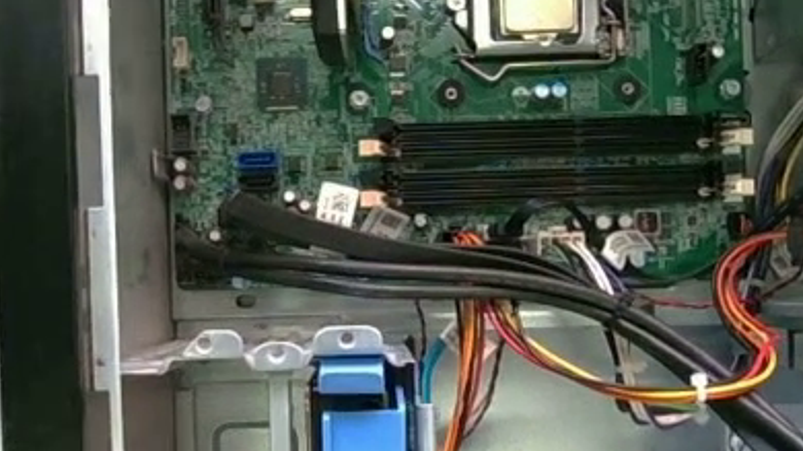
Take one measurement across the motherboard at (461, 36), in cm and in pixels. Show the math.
True span ≈ 24.3 cm
Endpoints: (167, 36), (742, 36)
Span in the image = 742 - 167 = 575 px
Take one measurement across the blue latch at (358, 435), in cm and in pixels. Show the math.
True span ≈ 2.2 cm
Endpoints: (322, 438), (408, 433)
Span in the image = √((408 - 322)² + (438 - 433)²) = 86 px
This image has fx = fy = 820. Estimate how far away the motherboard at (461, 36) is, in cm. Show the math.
Depth = focal length × true span / span in the image = 820 × 24.3 / 575 = 34.7 cm
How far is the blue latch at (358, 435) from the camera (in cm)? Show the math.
Depth = focal length × true span / span in the image = 820 × 2.2 / 86 = 21.0 cm
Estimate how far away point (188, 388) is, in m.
0.357
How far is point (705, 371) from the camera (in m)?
0.266
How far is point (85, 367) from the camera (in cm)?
19.3
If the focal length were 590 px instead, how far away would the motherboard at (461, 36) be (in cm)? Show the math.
Depth = focal length × true span / span in the image = 590 × 24.3 / 575 = 24.9 cm
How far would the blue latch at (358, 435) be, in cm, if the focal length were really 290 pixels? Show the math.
Depth = focal length × true span / span in the image = 290 × 2.2 / 86 = 7.4 cm
